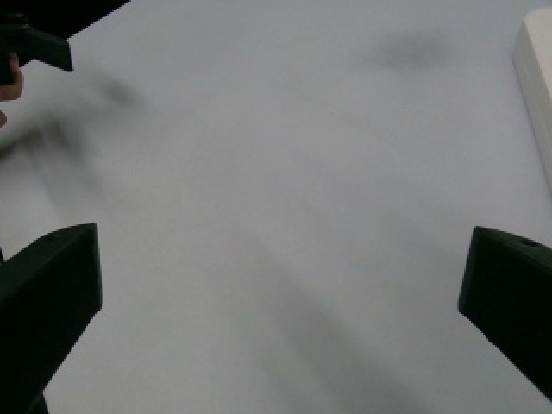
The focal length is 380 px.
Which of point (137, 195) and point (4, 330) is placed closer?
point (4, 330)

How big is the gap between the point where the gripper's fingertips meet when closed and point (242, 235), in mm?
126

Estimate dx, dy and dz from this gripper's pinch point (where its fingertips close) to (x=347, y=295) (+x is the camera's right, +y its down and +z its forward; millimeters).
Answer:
(38, 40, 86)

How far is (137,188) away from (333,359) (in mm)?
191

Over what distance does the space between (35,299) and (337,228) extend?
0.179 meters

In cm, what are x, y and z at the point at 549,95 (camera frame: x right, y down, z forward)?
(14.4, -5.9, 21.1)

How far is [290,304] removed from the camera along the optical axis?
0.203 m

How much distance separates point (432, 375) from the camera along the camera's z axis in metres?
0.170

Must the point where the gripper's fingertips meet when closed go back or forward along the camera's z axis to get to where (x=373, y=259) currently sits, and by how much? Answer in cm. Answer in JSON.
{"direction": "forward", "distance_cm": 9.4}

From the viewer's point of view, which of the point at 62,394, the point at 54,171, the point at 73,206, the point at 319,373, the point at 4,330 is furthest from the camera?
the point at 54,171

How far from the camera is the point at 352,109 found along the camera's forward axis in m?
0.279

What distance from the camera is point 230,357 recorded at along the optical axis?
193 millimetres

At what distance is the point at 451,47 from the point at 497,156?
4.39 inches

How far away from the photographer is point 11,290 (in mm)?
58

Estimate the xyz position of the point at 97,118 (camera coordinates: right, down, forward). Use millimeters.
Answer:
(-178, -89, 358)

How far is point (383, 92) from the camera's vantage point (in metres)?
0.281

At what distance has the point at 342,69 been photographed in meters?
0.308

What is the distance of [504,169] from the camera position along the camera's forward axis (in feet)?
0.725

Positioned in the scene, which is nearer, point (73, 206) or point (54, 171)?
point (73, 206)

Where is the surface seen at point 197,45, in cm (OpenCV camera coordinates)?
(-8.4, -17.2, 39.3)

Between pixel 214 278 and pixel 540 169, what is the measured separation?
190 millimetres

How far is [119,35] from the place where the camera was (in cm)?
45.9

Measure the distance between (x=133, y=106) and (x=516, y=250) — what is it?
34.8 centimetres

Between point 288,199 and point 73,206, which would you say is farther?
point 73,206

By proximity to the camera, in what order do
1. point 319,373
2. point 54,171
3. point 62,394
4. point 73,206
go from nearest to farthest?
1. point 319,373
2. point 62,394
3. point 73,206
4. point 54,171

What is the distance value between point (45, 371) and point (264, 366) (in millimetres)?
136

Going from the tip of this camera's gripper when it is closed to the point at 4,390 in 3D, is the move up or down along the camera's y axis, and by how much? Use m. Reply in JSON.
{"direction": "down", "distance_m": 0.022}
